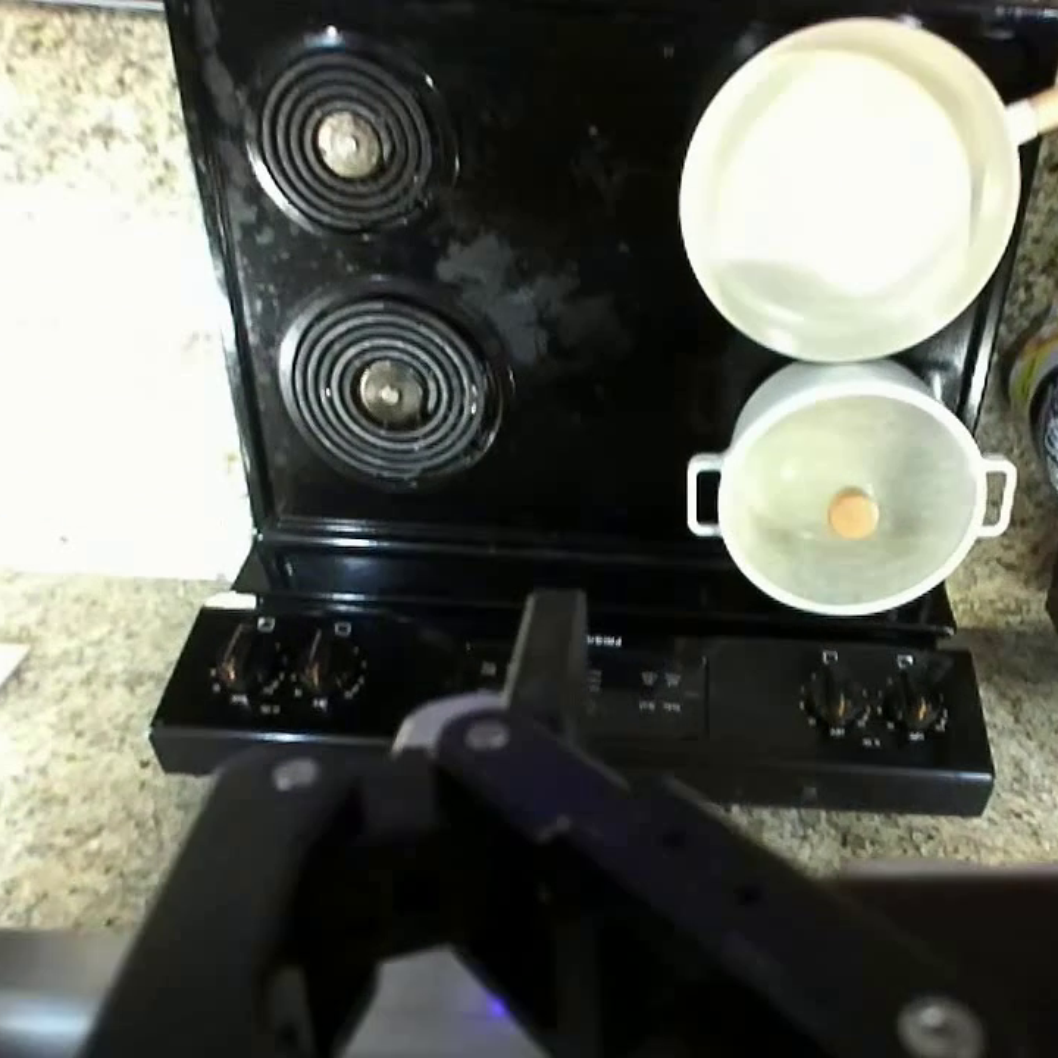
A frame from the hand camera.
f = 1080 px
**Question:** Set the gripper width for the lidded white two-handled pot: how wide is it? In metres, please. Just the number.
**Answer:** 0.241

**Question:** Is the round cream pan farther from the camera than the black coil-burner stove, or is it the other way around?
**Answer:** black coil-burner stove

